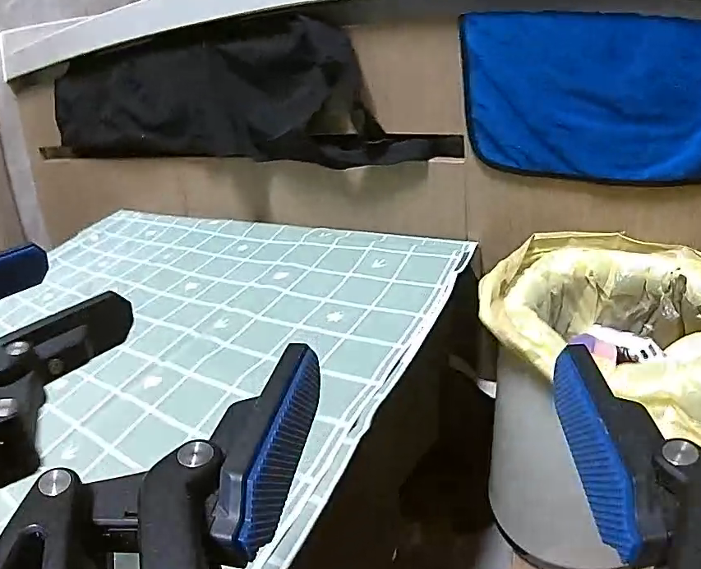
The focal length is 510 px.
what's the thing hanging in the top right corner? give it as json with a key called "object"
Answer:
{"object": "blue towel"}
How far does pixel 460,556 lie from the point of view of this shot? Round it. Don't use digits.
Answer:
seventy-three centimetres
how far apart pixel 460,556 and the trash bin @ 546,480
Round it. Don't use digits.
Answer:
forty-three centimetres
How far into the scene is the black cloth @ 217,103, counting from the camera? Round it. Don't use digits.
Answer:
sixty centimetres
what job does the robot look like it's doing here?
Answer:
probably throwing away trash
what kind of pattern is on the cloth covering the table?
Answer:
white grid lines with small white motifs
Please identify which of pixel 229,67 and the trash bin @ 546,480 is nearest the camera.
Answer:
the trash bin @ 546,480
